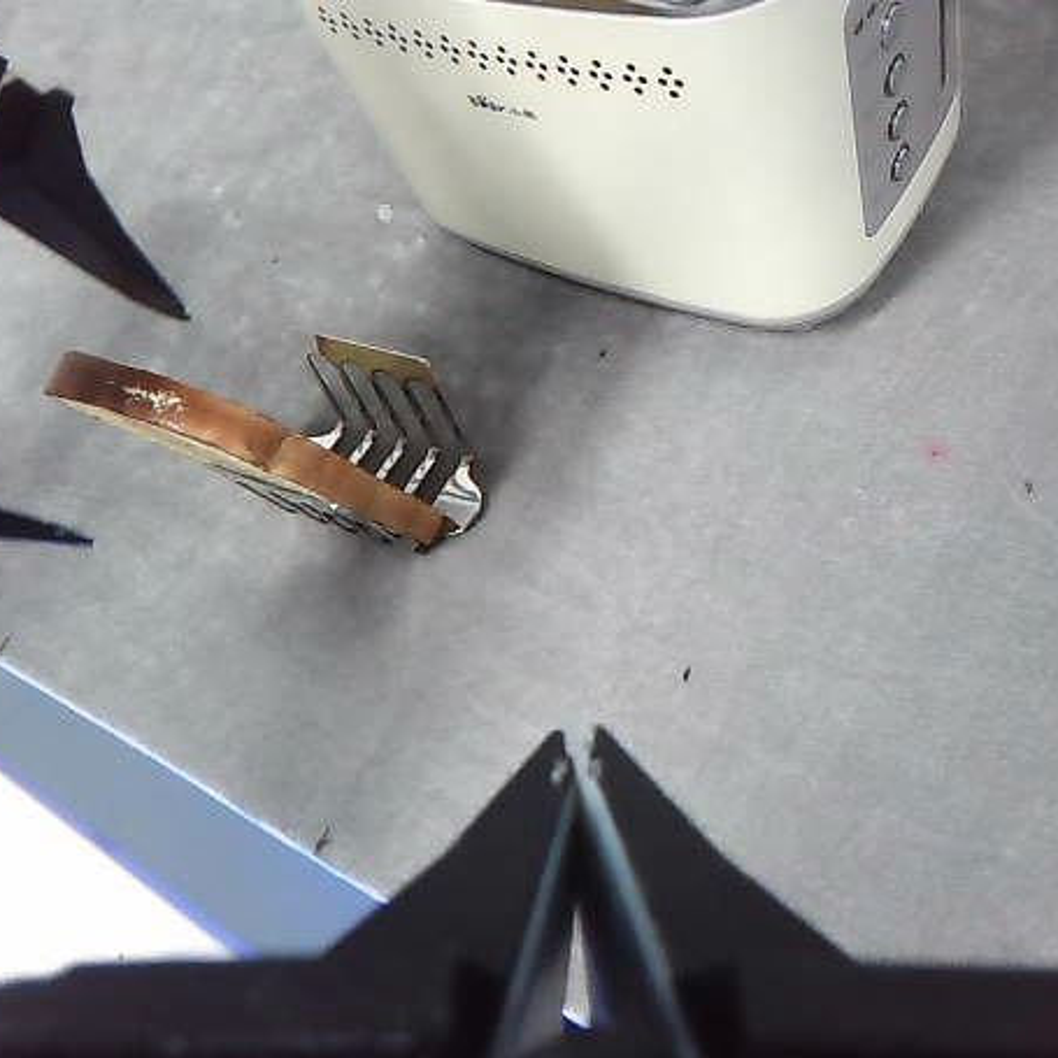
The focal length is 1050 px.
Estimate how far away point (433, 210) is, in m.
0.517
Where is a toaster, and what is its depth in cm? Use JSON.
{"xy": [733, 161], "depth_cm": 36.5}
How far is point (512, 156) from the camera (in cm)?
42.6
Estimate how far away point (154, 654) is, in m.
0.494
